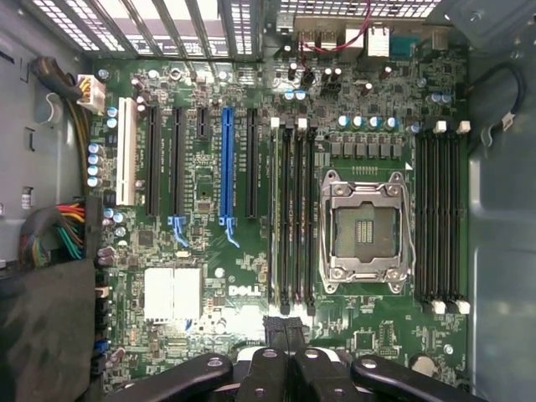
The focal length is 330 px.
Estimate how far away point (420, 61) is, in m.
0.283
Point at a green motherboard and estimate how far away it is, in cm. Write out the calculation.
Pixel: (235, 222)
Edge pixels: (104, 222), (465, 215)
Span in pixels = sqrt((465 - 104)**2 + (222 - 215)**2) = 361 px
Actual span ~ 30.3 cm
Distance from the camera = focal length * actual span / span in pixels = 330 * 30.3 / 361 = 27.7 cm
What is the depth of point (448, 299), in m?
0.269
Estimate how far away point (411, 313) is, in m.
0.280
